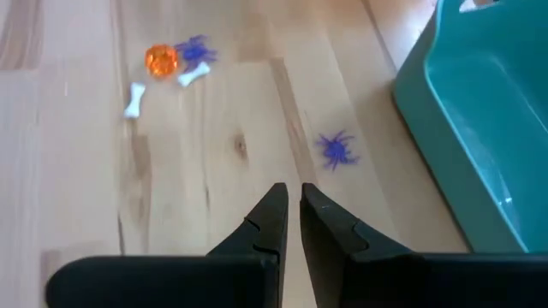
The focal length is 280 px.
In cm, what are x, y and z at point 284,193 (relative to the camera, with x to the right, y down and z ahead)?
(0.5, 1.4, 9.4)

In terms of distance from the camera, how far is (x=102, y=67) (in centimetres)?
20.2

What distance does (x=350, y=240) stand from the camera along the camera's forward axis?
6.4 centimetres

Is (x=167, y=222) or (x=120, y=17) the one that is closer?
(x=167, y=222)

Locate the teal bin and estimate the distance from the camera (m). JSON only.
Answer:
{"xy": [479, 111], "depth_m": 0.224}

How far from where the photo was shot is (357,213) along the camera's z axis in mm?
189

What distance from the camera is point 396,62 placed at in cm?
23.5

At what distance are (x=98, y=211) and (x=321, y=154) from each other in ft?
0.493

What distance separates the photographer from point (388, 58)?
0.235m

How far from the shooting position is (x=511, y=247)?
0.494 feet

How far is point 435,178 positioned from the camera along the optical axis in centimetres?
20.4

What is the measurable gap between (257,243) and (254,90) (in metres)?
0.164

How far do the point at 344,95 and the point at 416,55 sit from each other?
0.188 ft

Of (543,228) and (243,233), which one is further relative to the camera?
(543,228)

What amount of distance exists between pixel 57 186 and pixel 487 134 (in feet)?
1.022

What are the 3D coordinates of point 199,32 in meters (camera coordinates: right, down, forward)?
(-0.057, -0.097, 0.222)

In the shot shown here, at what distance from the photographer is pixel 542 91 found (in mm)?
223
